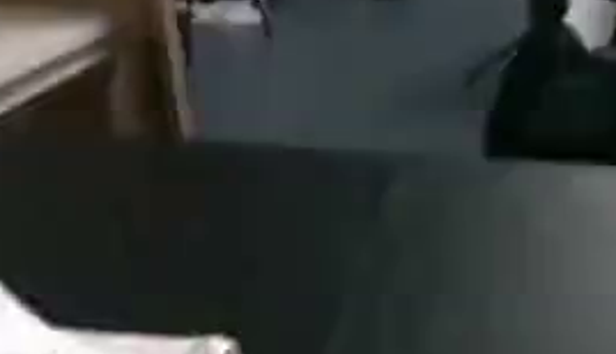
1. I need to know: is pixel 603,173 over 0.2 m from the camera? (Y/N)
Y
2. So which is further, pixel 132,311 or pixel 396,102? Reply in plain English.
That would be pixel 396,102.
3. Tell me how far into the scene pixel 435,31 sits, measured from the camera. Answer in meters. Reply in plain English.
4.44 m from the camera.
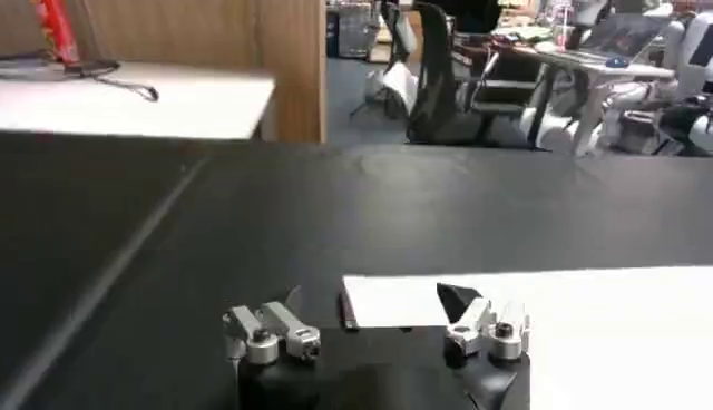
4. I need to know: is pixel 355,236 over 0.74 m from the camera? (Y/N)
N
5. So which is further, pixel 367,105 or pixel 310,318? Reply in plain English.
That would be pixel 367,105.
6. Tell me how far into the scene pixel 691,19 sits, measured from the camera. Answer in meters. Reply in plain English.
1.71 m from the camera.
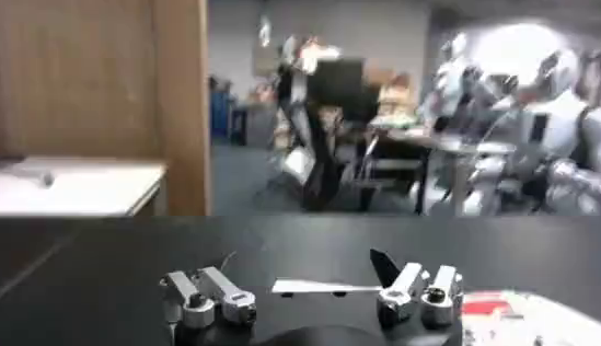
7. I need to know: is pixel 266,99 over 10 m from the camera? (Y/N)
N
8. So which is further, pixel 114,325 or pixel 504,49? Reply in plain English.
That would be pixel 504,49.
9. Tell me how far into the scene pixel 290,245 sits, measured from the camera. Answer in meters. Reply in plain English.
0.55 m from the camera.
